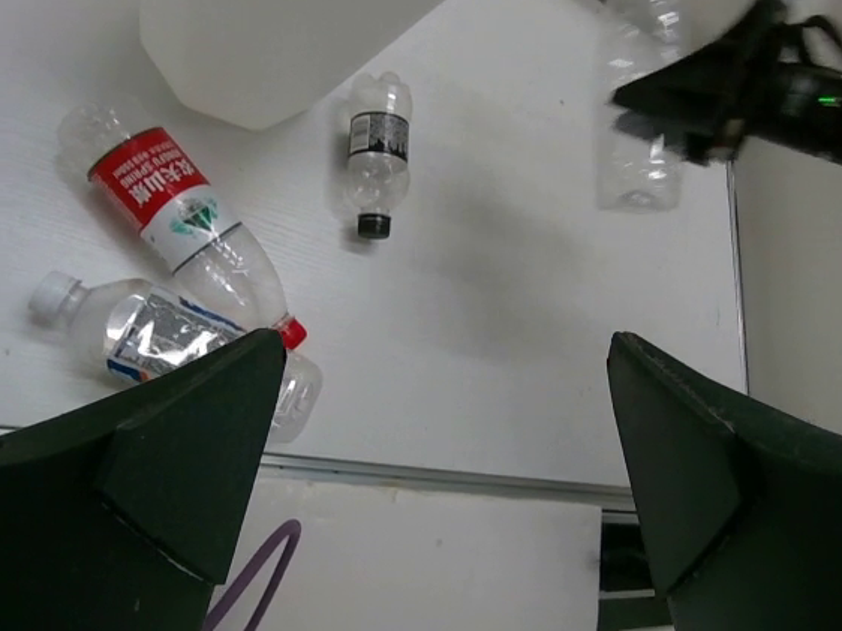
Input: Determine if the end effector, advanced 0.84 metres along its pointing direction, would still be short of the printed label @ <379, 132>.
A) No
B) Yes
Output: A
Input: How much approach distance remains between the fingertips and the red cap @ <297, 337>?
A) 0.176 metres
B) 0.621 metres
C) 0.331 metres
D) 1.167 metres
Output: A
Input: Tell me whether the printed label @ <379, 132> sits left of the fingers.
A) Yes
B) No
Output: A
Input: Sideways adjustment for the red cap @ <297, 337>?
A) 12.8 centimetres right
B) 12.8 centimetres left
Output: B
